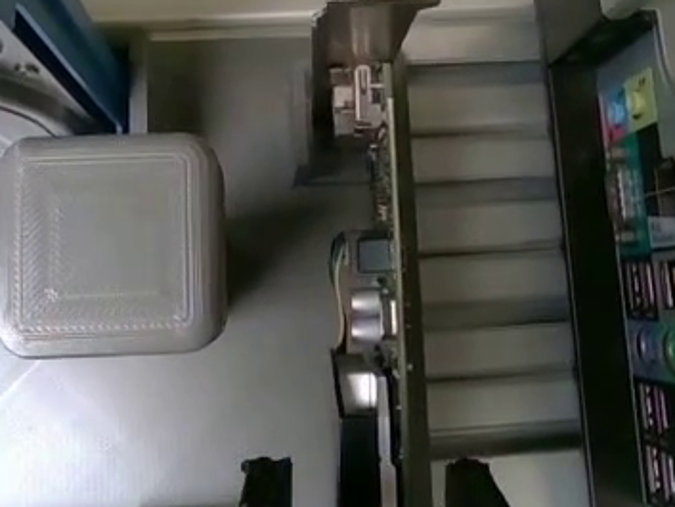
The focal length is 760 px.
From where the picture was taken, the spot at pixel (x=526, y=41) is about 25.3 cm away.
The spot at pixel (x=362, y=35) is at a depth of 13.9 cm.
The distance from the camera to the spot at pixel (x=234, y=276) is 23.5 cm.
